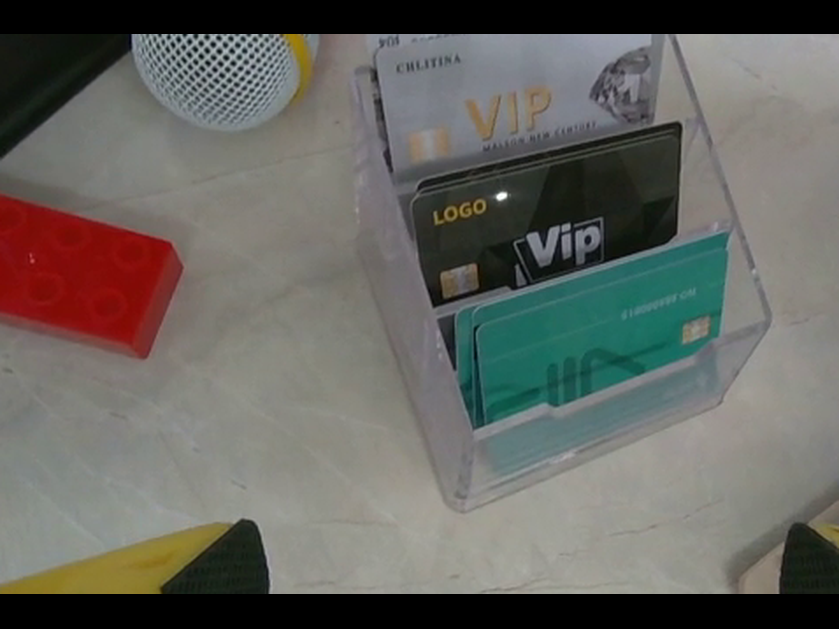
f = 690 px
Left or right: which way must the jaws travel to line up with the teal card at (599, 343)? Right.
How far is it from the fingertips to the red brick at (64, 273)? 16.1 cm.
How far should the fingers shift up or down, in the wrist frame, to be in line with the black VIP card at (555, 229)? Up 0.3 cm.
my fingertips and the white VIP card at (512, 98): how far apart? 13.9 cm.
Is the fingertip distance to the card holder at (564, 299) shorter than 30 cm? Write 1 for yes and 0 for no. 1
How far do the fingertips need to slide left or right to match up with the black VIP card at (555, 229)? Right 1.0 cm.
